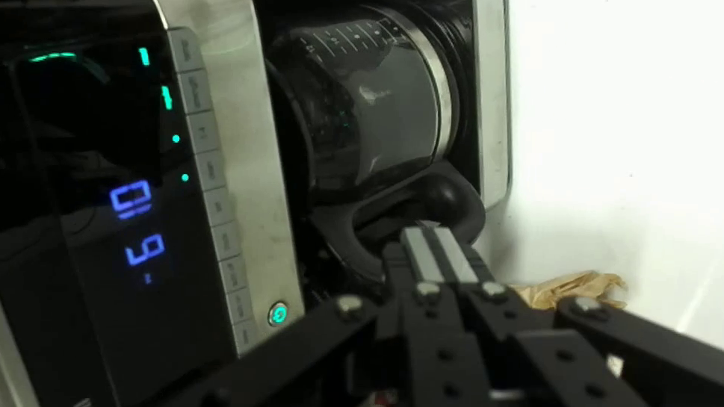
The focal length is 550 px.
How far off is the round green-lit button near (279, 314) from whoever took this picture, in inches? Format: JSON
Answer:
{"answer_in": 10.5}
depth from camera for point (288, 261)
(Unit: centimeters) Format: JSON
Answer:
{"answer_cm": 26.3}
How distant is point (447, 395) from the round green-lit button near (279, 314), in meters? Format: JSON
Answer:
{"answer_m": 0.187}
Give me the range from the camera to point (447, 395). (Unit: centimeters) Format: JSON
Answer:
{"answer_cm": 8.8}
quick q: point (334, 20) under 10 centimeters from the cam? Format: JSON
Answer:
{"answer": false}
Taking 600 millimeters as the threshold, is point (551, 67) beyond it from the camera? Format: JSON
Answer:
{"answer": false}
